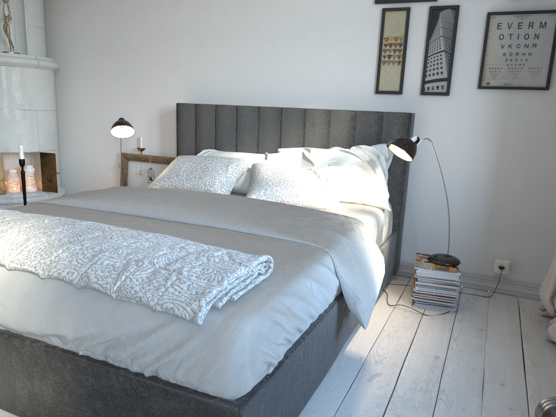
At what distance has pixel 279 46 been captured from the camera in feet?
10.7

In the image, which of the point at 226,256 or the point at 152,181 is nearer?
the point at 226,256

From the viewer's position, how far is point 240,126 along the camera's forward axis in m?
3.30

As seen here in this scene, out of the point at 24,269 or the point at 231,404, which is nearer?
the point at 231,404

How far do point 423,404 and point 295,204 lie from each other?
1.16 metres

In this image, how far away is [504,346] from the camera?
2.26m

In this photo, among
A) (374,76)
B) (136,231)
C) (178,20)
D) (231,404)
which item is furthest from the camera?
(178,20)

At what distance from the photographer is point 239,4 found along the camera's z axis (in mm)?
3316

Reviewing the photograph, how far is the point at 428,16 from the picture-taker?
284 cm

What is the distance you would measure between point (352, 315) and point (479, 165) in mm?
1351

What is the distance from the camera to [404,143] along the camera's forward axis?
242 centimetres

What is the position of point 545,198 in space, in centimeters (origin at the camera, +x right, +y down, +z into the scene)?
(154, -11, 277)

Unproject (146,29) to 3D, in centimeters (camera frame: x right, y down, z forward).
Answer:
(-100, -143, 366)

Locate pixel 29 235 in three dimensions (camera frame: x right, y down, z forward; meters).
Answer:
(-0.82, 0.06, 1.59)

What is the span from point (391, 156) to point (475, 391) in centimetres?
145

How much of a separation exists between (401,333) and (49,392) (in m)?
1.57

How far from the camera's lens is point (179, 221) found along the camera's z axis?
2080 mm

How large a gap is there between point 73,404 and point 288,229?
3.19 feet

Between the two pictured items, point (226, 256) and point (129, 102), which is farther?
point (129, 102)

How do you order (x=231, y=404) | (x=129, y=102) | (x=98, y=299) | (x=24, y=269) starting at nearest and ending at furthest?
(x=231, y=404), (x=98, y=299), (x=24, y=269), (x=129, y=102)

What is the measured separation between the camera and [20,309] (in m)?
1.41

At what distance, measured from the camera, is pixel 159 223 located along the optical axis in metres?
2.01

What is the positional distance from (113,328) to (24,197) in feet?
8.70
